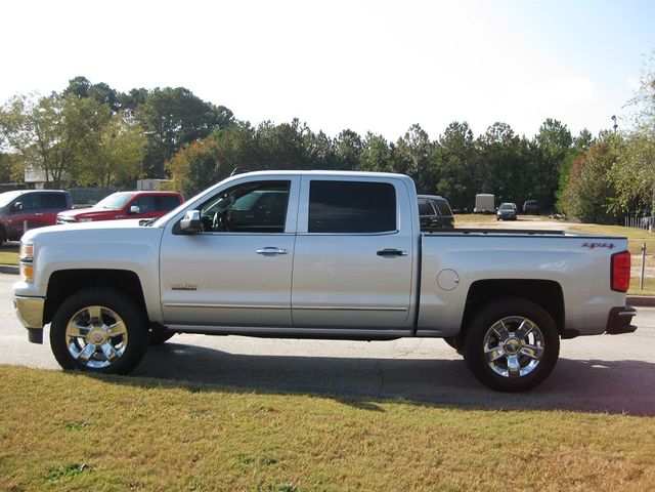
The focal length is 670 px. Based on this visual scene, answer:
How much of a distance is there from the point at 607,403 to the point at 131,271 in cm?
443

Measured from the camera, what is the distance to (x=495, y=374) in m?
6.14

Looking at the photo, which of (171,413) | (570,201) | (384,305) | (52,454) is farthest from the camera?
(570,201)

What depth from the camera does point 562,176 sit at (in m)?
77.9

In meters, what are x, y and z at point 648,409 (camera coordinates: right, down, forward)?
(2.73, 1.39, 5.68)

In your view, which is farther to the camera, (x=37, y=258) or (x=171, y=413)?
(x=37, y=258)

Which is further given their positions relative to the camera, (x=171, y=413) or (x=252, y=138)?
(x=252, y=138)

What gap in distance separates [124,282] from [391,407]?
9.54 ft

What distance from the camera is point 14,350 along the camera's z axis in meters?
7.42

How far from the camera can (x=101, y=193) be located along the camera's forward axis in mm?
54250

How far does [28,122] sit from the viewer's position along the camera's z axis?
41.4m

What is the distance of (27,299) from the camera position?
6199mm

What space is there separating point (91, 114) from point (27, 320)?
41.3 metres

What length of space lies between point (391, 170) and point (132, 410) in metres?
75.0

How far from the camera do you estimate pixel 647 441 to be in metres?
4.47

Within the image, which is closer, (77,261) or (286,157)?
(77,261)

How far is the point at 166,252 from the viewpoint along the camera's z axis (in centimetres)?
612

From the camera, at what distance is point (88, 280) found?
6457 millimetres

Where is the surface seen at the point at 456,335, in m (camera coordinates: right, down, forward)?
(1.23, 0.85, 6.35)

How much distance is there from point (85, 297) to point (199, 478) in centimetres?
297

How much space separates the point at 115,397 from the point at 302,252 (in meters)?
2.01

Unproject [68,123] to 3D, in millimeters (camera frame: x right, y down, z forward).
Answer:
(-16529, -7792, 42594)

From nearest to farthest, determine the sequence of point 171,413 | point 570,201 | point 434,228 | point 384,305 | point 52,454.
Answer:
point 52,454 < point 171,413 < point 384,305 < point 434,228 < point 570,201
